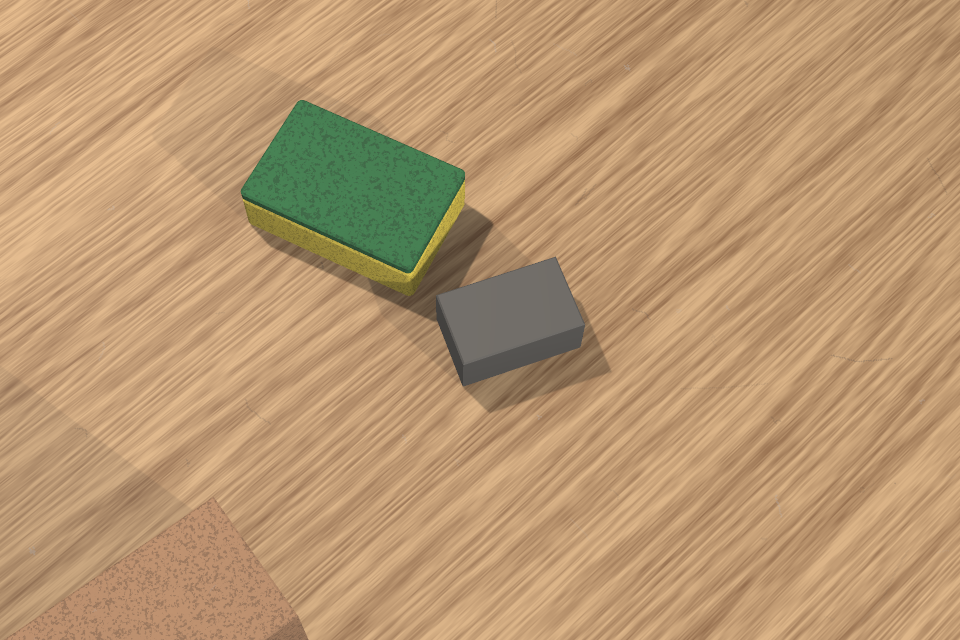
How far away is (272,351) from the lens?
0.67m

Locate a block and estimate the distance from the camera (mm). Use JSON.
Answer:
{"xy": [509, 321], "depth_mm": 645}

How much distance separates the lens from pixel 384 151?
2.216 feet

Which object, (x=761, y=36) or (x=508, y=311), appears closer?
(x=508, y=311)

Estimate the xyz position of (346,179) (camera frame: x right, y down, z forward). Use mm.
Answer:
(-62, -65, 669)

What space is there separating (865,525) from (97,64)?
0.44 m

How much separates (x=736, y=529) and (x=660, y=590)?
0.146 feet

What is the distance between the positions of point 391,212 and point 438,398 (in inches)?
3.48

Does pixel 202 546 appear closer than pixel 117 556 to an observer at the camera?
Yes

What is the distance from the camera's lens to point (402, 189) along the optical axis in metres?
0.67

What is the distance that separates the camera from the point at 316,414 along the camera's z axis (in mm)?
655

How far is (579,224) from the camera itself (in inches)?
27.45

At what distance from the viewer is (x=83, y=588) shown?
550 mm

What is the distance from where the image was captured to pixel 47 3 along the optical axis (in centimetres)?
74.4

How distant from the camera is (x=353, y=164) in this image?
0.67 meters

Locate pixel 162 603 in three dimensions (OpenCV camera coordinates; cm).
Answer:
(-12.1, 10.8, 54.8)

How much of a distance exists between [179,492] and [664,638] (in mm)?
222

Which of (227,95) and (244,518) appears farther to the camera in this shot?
(227,95)
